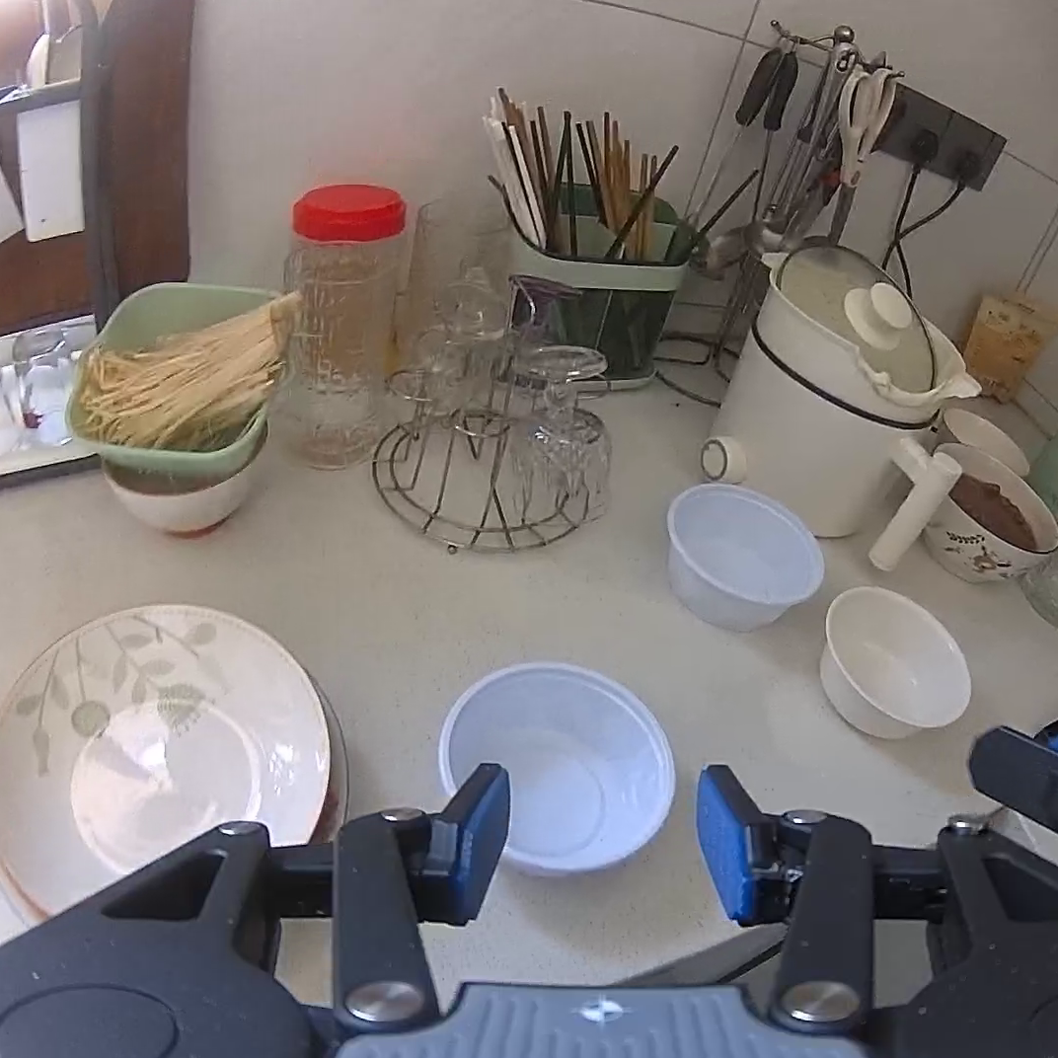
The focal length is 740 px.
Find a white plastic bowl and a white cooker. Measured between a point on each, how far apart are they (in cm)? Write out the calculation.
White plastic bowl: at (559, 769), depth ~ 40.4 cm
White cooker: at (843, 403), depth ~ 50.6 cm
Offset in the image plane ~ 31.1 cm
Depth offset = 50.6 - 40.4 = 10.2 cm
Total distance = sqrt(offset in the image plane**2 + depth offset**2) = sqrt(31.1**2 + 10.2**2) = 32.7 cm
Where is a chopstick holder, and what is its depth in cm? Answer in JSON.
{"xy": [608, 275], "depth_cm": 56.8}
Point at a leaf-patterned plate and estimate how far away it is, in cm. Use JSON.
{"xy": [155, 744], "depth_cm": 32.7}
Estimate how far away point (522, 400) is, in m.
0.468
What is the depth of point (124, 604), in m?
0.392
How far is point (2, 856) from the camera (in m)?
0.248
